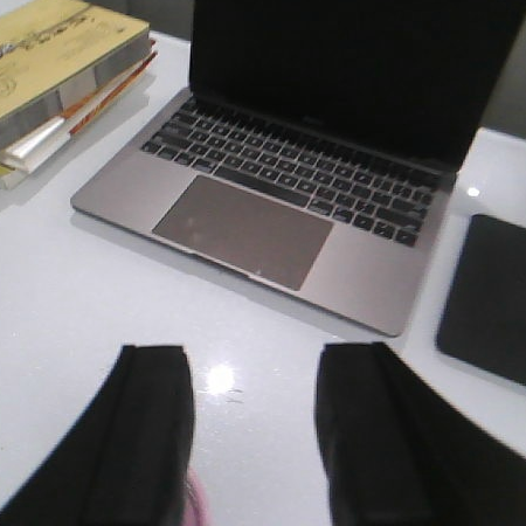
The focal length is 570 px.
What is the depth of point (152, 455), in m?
0.081
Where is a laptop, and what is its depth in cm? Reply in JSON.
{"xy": [303, 164], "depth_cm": 55.8}
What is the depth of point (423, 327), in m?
0.448
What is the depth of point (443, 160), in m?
0.559
